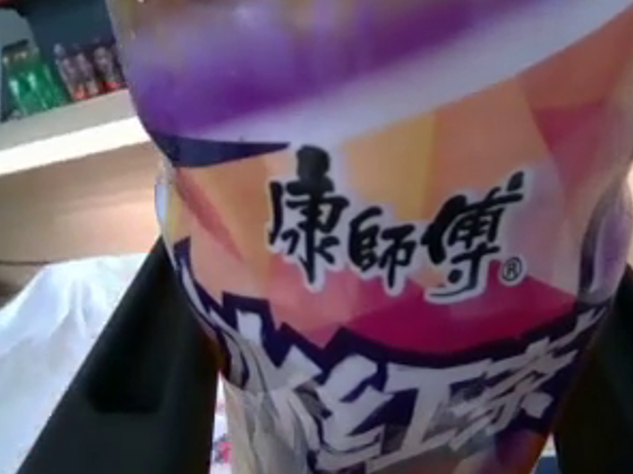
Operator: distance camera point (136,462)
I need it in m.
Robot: about 0.074 m
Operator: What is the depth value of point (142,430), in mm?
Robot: about 79 mm
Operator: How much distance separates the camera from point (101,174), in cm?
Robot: about 65.0 cm
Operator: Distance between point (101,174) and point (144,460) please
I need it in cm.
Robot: about 60.8 cm
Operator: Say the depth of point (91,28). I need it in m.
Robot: about 2.131 m
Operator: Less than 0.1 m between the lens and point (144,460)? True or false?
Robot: true
